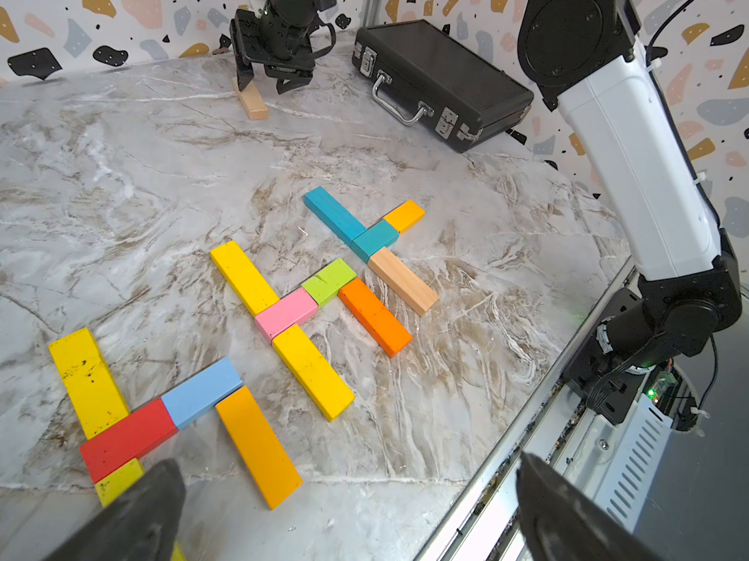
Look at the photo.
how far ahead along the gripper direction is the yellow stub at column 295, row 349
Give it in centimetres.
19.9 centimeters
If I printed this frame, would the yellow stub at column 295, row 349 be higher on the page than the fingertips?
yes
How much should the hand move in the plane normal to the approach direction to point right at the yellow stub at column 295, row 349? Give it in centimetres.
left 5.0 centimeters, then down 11.1 centimeters
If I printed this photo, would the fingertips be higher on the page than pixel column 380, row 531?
yes
